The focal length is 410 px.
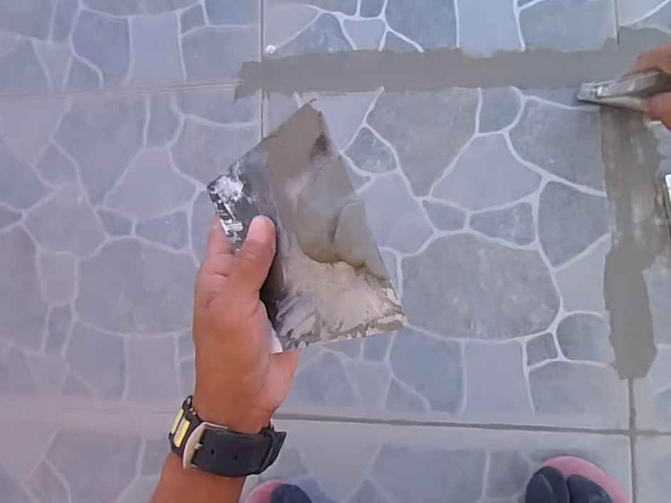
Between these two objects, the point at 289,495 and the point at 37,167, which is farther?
the point at 37,167

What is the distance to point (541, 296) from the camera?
18.08 inches

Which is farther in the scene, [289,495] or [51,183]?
[51,183]

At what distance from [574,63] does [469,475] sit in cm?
47.2

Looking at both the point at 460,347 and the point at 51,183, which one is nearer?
the point at 460,347

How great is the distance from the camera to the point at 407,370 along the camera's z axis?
468 millimetres

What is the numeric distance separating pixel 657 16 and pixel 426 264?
36.8 centimetres

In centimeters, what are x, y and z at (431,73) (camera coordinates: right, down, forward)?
(11.2, -20.8, 48.2)

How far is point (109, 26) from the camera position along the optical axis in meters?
0.516

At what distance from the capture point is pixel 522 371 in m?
0.458

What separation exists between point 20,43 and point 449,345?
0.678m

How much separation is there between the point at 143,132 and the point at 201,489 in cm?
43.1

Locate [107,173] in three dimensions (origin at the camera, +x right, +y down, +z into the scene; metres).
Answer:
(-0.286, -0.097, 0.507)

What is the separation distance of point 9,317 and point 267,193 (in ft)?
1.493

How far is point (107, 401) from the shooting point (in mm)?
494

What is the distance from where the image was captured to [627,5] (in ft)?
1.511

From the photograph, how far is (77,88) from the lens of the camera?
1.711 feet

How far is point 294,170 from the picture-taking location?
0.255 meters

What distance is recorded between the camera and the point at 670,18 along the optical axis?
0.455m

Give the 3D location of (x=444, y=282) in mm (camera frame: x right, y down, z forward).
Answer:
(124, 35, 469)

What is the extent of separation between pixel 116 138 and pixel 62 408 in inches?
13.53
